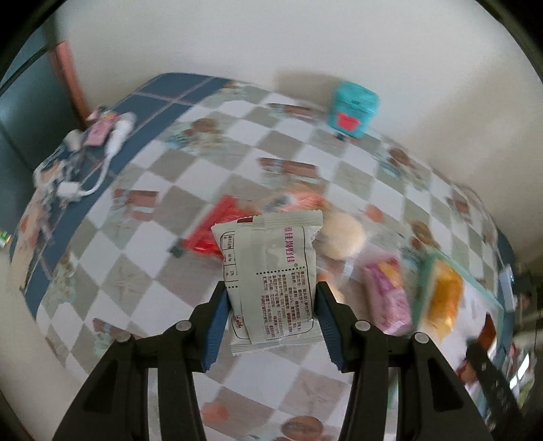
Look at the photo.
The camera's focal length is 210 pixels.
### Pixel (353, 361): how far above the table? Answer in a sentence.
Pixel (353, 361) is 166 millimetres above the table.

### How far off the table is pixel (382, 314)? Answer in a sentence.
Pixel (382, 314) is 32 millimetres above the table.

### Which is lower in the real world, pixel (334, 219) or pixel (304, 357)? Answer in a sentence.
The one that's lower is pixel (304, 357).

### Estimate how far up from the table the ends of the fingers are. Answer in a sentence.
To bring its tips level with the table, the hand must descend 104 millimetres.

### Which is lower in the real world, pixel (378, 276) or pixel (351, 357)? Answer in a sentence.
Of pixel (378, 276) and pixel (351, 357), pixel (378, 276) is lower.

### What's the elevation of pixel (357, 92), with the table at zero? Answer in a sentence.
Measured up from the table, pixel (357, 92) is at 89 millimetres.

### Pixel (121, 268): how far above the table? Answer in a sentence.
Measured up from the table, pixel (121, 268) is at 0 millimetres.

